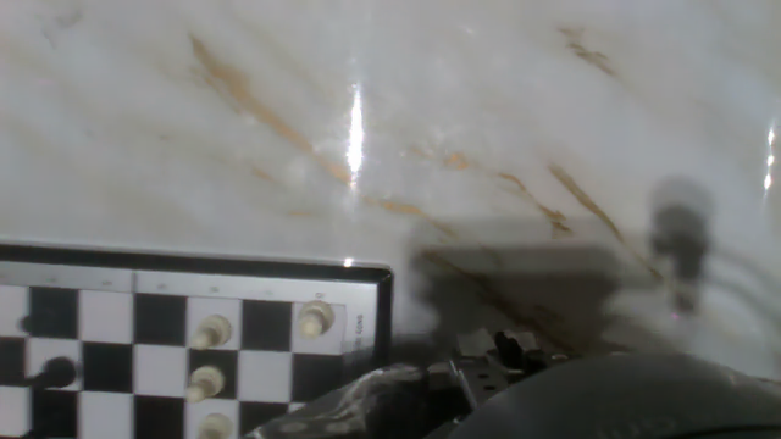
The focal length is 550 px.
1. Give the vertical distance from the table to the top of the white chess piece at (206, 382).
0.018 meters.
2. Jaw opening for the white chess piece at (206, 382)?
0.016 meters.
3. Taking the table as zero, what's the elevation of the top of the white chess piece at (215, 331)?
0.016 meters.
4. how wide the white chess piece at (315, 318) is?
0.015 meters.
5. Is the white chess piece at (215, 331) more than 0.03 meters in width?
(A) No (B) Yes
A
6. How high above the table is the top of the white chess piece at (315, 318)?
0.017 meters.
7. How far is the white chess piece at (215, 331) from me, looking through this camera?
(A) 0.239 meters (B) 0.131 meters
A
